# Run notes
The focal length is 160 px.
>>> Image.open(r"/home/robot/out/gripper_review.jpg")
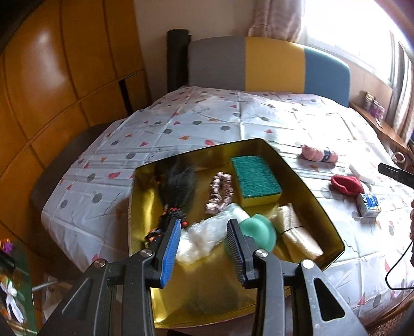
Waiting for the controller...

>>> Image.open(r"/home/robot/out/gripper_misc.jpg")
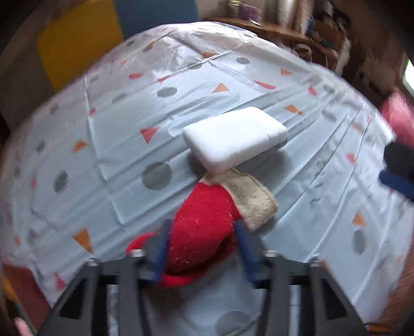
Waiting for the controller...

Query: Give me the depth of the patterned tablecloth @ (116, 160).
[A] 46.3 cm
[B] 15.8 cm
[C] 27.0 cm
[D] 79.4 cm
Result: B
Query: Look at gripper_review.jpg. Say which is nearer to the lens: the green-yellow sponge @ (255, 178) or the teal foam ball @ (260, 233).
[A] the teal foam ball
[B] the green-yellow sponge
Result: A
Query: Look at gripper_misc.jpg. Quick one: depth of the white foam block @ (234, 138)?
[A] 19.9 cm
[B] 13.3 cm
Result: B
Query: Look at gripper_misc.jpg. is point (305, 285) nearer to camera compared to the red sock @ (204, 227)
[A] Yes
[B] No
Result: A
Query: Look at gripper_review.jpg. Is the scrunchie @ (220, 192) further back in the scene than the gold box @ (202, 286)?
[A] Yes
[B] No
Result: A
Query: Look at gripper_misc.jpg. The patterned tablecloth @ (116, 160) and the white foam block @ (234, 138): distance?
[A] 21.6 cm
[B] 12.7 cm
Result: B
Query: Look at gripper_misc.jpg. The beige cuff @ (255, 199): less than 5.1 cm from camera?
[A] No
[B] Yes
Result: A
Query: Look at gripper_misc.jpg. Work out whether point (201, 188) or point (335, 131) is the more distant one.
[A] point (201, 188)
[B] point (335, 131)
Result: B
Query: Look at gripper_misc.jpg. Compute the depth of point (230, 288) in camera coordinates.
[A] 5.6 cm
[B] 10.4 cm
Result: B
